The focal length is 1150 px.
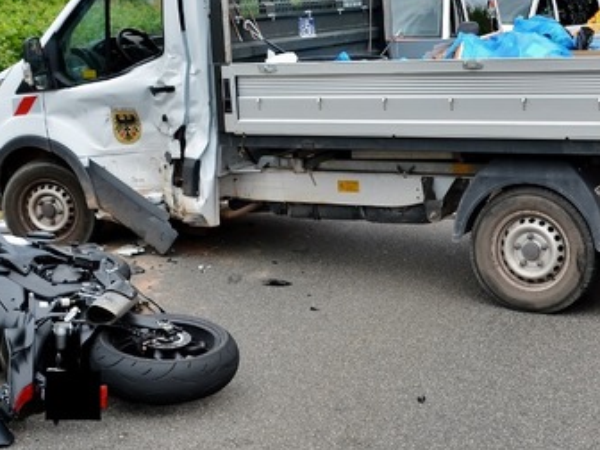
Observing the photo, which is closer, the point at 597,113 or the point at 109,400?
the point at 109,400

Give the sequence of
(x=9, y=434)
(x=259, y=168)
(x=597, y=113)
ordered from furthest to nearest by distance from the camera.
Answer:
(x=259, y=168) > (x=597, y=113) > (x=9, y=434)

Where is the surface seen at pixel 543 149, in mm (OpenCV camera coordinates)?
(1406, -438, 6634)

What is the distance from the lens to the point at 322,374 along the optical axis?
5.81m

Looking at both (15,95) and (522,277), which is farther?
(15,95)

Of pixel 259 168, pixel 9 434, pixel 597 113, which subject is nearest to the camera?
pixel 9 434

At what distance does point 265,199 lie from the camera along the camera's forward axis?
8036 mm

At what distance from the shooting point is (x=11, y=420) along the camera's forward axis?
17.0 feet

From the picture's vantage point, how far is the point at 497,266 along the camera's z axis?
6971mm

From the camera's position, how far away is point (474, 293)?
7378 millimetres

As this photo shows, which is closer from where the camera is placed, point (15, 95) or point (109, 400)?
point (109, 400)

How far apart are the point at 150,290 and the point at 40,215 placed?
170 cm

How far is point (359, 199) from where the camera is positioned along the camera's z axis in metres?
7.68

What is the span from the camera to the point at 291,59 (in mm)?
7756

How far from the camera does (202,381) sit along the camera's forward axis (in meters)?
5.32

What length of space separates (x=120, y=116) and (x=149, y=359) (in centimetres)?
328

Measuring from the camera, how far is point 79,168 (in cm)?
839

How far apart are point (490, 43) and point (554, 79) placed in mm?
1105

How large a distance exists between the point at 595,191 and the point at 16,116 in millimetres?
4393

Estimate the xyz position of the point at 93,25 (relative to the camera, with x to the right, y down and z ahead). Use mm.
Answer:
(-1519, -1467, 8436)

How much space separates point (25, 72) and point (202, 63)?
5.14ft

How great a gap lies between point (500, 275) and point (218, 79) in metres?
2.33

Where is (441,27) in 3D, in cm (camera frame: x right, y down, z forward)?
(193, -269, 1563)
